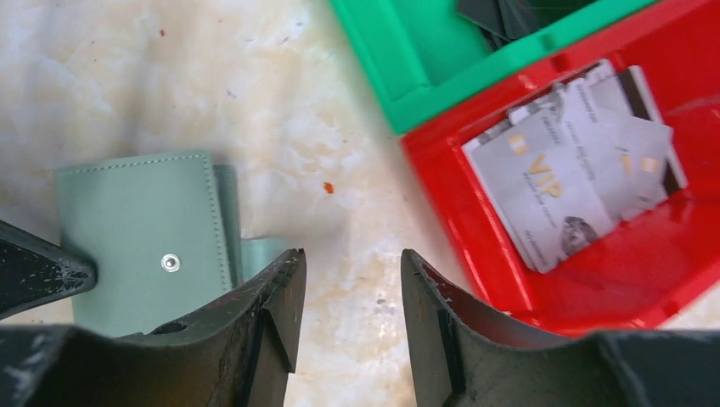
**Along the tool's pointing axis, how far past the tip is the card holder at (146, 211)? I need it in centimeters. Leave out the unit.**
3.1

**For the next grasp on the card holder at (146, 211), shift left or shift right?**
left

